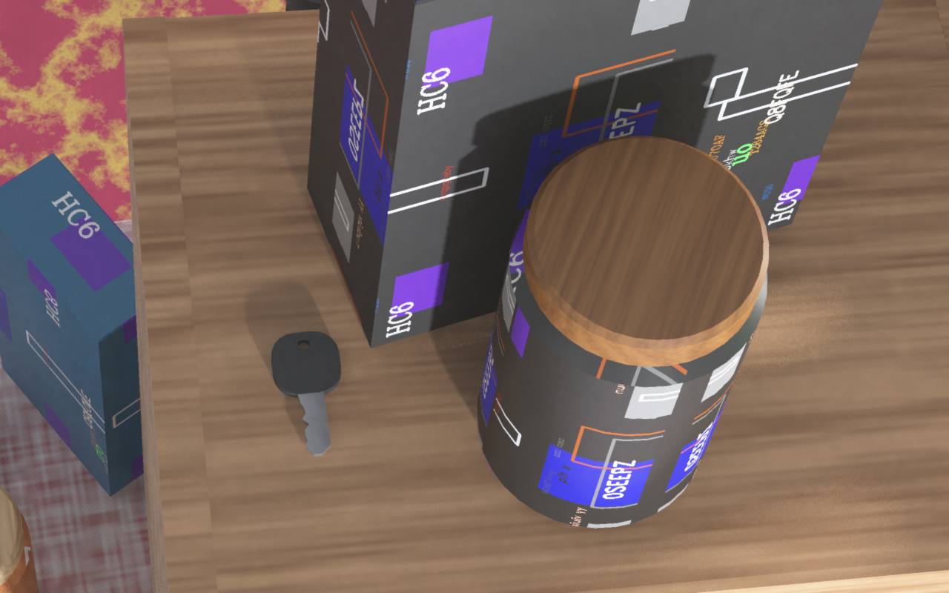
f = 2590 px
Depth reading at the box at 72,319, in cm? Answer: Estimated at 112.3 cm.
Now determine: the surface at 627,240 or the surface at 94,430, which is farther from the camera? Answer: The farther one is the surface at 94,430.
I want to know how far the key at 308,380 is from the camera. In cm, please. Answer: Looks like 84.8 cm.
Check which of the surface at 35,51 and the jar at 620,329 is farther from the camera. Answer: Farther: the surface at 35,51
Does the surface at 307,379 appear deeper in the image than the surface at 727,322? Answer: Yes
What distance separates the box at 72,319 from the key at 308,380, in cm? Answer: That's roughly 30.0 cm.
